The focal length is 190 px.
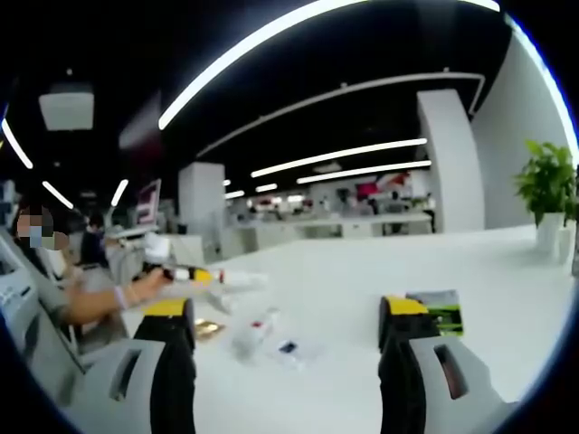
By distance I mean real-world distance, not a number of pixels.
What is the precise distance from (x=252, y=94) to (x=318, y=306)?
3257mm

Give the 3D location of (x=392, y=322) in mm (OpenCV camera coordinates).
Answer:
(50, 50, 72)

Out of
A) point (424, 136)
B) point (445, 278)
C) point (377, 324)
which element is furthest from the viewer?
point (424, 136)

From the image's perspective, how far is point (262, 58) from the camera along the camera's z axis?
1868 millimetres

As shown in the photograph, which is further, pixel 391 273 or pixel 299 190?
pixel 299 190

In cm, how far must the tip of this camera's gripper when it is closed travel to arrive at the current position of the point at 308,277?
45.5

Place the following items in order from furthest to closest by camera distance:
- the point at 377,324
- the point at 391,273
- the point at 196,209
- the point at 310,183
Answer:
1. the point at 310,183
2. the point at 196,209
3. the point at 391,273
4. the point at 377,324

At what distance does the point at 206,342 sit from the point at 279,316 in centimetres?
14.5

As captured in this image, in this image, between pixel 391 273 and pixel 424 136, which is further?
pixel 424 136

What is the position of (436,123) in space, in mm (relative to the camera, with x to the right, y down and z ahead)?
(2075, -1307, 1834)

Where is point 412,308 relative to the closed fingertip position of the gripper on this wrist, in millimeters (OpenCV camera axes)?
(56, -6, -49)

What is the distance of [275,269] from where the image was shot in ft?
2.190

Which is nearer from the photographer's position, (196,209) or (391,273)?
(391,273)

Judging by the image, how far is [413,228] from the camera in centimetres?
357.2

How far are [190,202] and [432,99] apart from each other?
533.9cm

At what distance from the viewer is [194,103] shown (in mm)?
2648

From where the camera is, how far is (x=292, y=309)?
364 millimetres

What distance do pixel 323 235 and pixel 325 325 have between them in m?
3.268

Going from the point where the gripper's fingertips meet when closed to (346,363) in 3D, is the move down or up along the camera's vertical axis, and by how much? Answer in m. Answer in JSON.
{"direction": "down", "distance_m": 0.132}

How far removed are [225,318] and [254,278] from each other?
19.0cm

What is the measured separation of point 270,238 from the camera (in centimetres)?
322.1

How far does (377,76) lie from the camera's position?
6.344ft

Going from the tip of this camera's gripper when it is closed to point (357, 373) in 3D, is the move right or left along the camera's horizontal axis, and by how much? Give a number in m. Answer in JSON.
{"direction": "right", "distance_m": 0.073}

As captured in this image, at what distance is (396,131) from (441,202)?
7.605 ft

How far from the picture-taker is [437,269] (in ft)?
1.310

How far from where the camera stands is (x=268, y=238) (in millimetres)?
3243

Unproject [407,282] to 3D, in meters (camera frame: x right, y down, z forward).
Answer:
(0.294, 0.160, 0.386)
